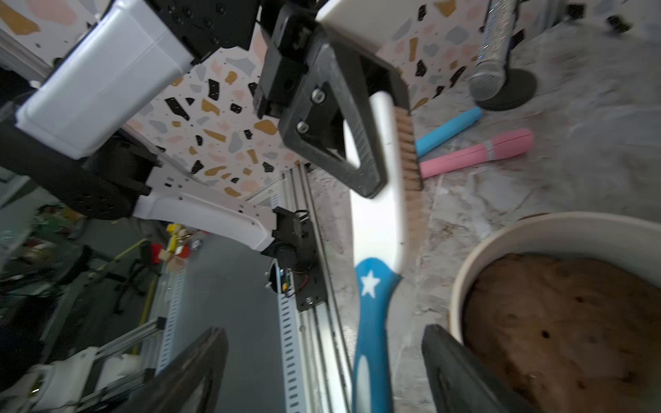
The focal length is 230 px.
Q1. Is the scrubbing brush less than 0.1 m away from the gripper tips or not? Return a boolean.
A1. True

